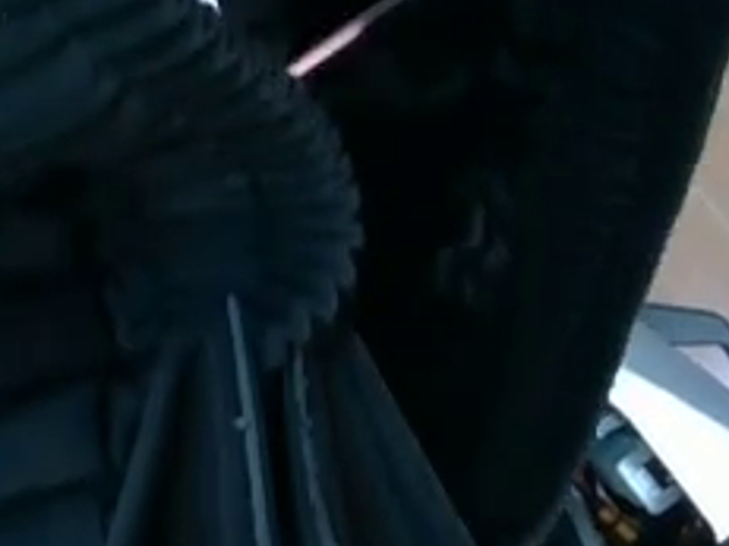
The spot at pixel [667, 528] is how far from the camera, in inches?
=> 43.5 in.
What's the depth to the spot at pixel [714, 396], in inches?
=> 41.1 in.
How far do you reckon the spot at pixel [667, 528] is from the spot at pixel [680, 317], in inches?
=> 8.8 in.
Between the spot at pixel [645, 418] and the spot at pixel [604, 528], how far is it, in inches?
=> 5.6 in.
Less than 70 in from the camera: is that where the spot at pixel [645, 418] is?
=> Yes.
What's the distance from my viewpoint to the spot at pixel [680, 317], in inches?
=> 42.1 in.
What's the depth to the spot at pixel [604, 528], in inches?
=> 43.6 in.
